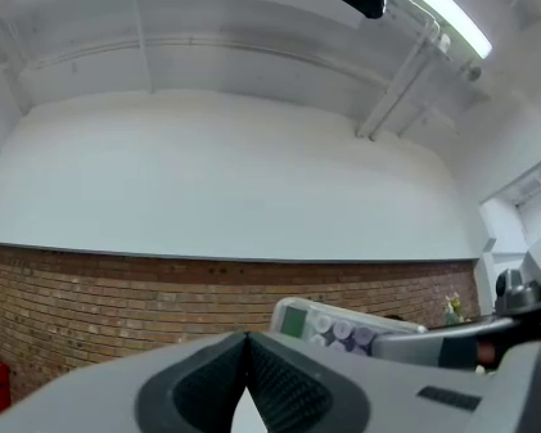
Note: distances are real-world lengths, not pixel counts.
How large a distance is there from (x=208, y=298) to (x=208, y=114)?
4.783 ft

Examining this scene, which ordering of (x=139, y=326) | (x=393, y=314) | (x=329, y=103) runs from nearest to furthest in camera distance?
(x=139, y=326)
(x=393, y=314)
(x=329, y=103)

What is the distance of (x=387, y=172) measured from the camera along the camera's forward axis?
1834 millimetres

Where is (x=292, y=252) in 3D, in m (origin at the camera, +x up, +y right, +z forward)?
(-0.214, 0.133, 1.149)

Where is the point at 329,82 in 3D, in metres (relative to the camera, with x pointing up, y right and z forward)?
(1.316, 0.603, 1.735)

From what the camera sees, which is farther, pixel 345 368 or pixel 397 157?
pixel 397 157

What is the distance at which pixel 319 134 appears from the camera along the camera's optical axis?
5.837 feet

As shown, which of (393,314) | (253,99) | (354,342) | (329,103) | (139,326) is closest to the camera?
(354,342)

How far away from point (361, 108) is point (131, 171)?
2.31m

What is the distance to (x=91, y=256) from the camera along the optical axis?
0.91 meters

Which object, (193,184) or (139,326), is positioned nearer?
(139,326)

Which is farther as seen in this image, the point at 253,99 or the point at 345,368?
the point at 253,99

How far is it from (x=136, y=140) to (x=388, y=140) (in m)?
2.61

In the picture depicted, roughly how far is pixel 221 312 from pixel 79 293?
3.011 ft

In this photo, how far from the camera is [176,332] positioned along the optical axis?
878mm

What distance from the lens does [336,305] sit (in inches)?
47.54

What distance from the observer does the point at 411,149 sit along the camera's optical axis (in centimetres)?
228.8

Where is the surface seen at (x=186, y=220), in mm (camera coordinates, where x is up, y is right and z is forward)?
(-16, -482, 1057)

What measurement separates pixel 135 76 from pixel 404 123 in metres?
3.00

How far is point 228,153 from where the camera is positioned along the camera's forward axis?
4.494ft

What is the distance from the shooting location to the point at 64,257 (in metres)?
0.84

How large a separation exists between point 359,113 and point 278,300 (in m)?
2.15

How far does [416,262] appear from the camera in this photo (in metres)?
1.60
